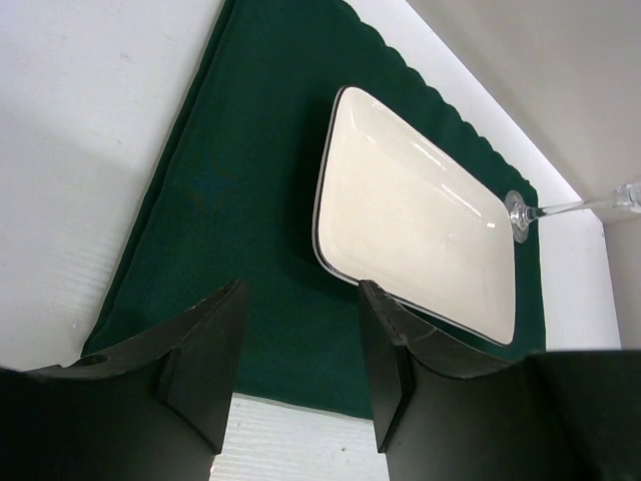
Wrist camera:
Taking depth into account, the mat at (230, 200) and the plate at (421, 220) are 17.8cm apart.
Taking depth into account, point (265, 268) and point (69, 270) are 10.3cm apart.
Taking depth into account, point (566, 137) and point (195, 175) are 65.1cm apart.
